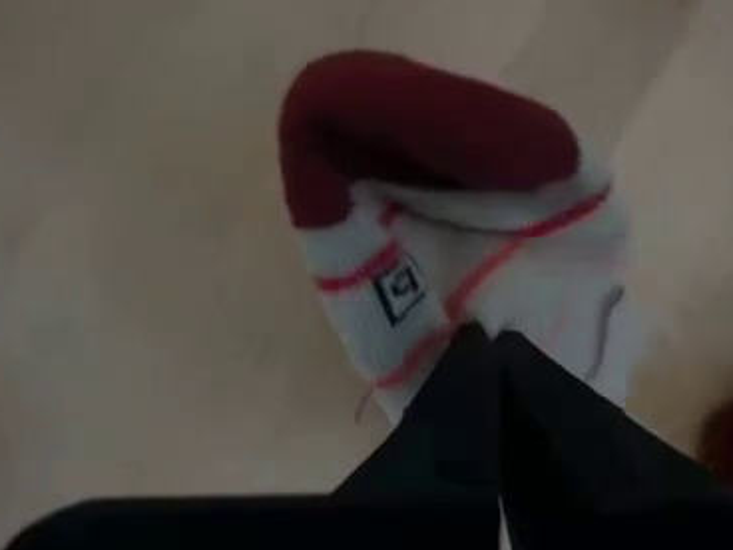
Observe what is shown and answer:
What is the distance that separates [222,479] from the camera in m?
0.19

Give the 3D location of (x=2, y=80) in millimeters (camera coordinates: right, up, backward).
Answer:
(-96, 52, -180)

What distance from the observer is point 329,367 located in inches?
7.32

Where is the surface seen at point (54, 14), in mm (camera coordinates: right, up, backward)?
(-83, 70, -180)

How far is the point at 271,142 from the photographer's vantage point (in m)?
0.18

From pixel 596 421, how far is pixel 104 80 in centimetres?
16.2

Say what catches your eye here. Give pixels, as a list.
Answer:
- white sock (445, 246)

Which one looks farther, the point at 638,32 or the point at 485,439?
the point at 638,32

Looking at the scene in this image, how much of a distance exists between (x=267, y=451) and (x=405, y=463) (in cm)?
12.9

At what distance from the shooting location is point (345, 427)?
7.34 inches

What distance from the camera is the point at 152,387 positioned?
0.604 ft

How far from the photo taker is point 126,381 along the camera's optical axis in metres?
0.18

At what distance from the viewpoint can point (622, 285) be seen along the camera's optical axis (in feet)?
0.62

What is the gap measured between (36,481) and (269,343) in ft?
0.23

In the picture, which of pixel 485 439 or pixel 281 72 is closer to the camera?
pixel 485 439

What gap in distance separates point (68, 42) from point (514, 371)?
0.515 feet

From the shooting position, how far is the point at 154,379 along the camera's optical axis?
18.4 cm
